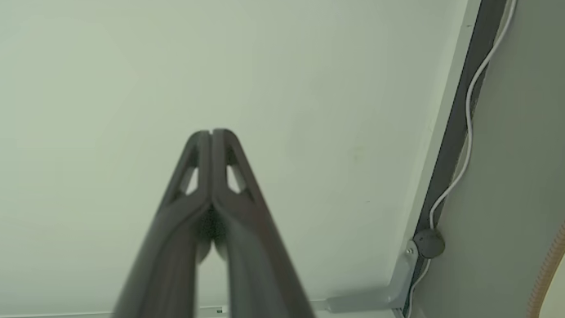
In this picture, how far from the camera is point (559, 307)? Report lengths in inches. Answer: 19.4
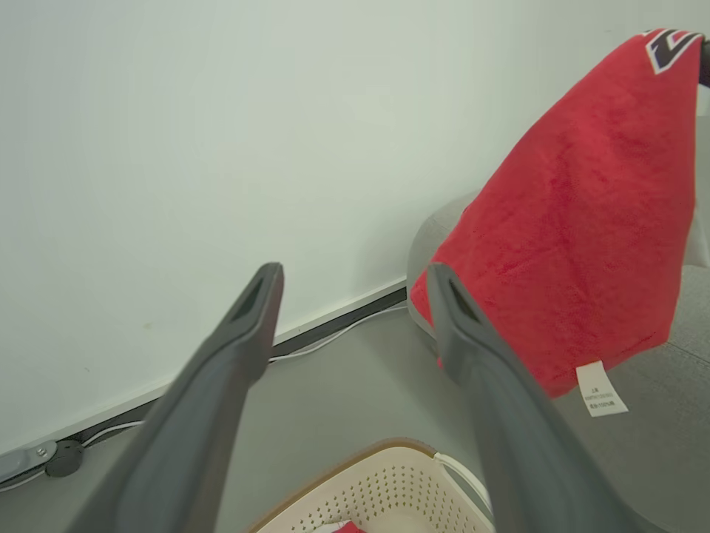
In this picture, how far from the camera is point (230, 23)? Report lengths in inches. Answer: 17.9
